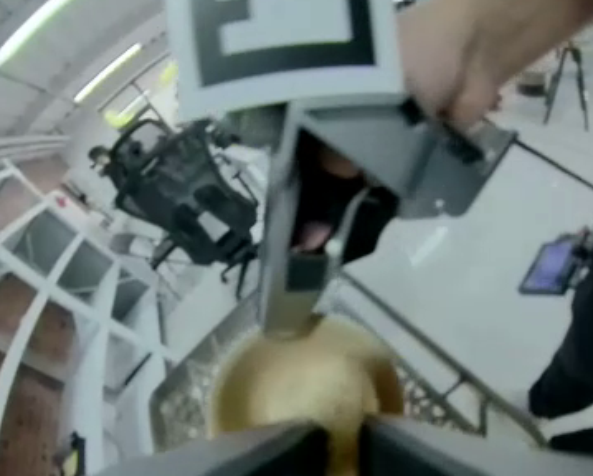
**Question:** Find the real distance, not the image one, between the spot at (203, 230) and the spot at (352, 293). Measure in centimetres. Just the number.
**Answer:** 105.5

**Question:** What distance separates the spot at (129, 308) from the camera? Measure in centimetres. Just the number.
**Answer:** 227.3

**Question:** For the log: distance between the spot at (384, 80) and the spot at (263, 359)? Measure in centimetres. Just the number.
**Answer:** 16.7

